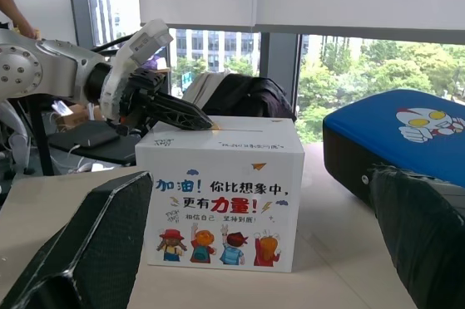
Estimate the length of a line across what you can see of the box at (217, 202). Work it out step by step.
Real size: about 17.1 cm
Opposite edges: (214, 267), (221, 117)
Apparent size = sqrt((221 - 214)^2 + (267 - 117)^2) = 150 px
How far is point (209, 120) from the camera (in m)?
0.37
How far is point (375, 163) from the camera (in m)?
0.43
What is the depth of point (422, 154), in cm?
37.7
